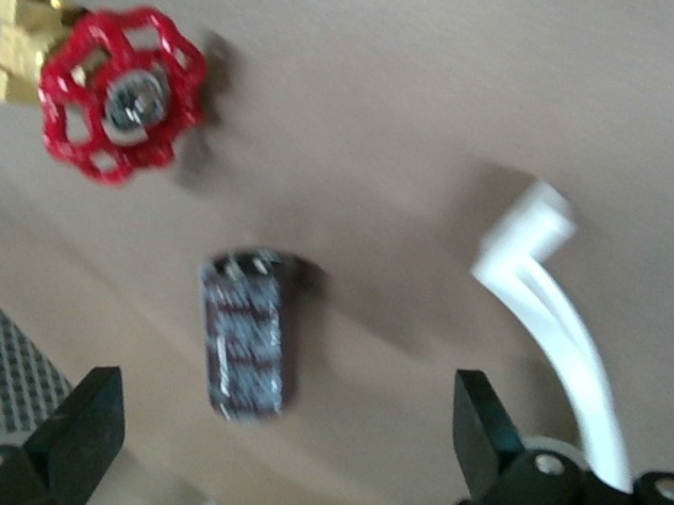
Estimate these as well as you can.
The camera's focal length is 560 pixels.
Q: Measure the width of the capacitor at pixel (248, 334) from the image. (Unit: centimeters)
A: 2.9
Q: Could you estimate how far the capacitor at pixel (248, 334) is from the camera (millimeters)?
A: 169
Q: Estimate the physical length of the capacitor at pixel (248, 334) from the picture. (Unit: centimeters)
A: 5.2
